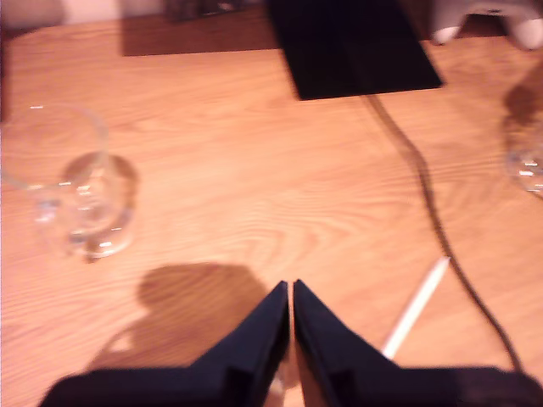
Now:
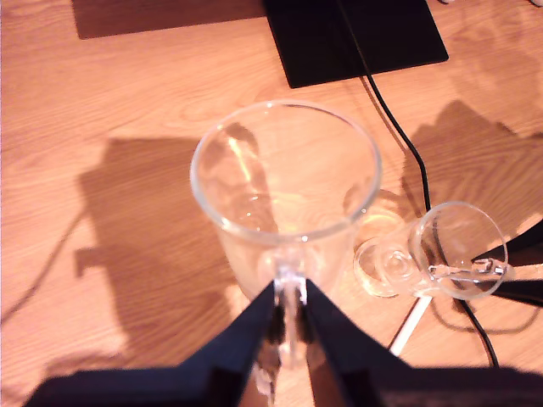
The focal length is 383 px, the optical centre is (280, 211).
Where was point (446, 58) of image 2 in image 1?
[442, 85]
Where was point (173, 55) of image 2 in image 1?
[198, 71]
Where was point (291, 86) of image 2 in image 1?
[299, 99]
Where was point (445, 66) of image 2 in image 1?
[443, 91]
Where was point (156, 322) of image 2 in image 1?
[153, 283]
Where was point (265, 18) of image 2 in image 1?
[280, 49]
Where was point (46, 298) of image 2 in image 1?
[52, 251]
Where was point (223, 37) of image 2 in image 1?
[242, 61]
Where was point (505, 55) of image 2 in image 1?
[500, 85]
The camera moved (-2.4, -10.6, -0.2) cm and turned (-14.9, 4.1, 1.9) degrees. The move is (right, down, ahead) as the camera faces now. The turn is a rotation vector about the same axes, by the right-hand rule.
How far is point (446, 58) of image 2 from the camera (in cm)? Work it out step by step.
Same point in image 1: (442, 85)
Lens distortion: small
Corrected for the turn = (442, 85) rotated by (14.9, -4.1, -1.9) degrees = (423, -39)
Shift in y = -39 - 58 = -97 px
Pixels from centre = -39 - 211 = -250 px
Depth = (focal length * move down - pixels from centre * move ahead) / shift = (383 * (-10.6) - (-250) * (-0.2)) / (-97) = (-4059.8 - 50) / (-97) = -4109.8 / (-97) = 42.4 cm
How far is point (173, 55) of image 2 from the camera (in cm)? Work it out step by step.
Same point in image 1: (198, 71)
Lens distortion: small
Corrected for the turn = (198, 71) rotated by (14.9, -4.1, -1.9) degrees = (147, -58)
Shift in y = -58 - 55 = -113 px
Pixels from centre = -58 - 211 = -269 px
Depth = (focal length * move down - pixels from centre * move ahead) / shift = (383 * (-10.6) - (-269) * (-0.2)) / (-113) = (-4059.8 - 53.8) / (-113) = -4113.6 / (-113) = 36.4 cm
